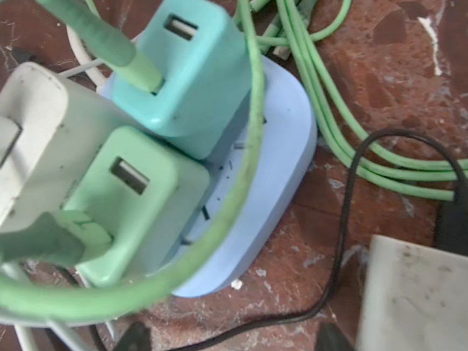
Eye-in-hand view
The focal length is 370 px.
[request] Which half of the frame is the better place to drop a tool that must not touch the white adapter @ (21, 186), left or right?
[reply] right
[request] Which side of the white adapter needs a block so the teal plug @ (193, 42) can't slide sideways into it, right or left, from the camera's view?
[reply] right
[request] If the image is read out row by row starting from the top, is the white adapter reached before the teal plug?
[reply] no
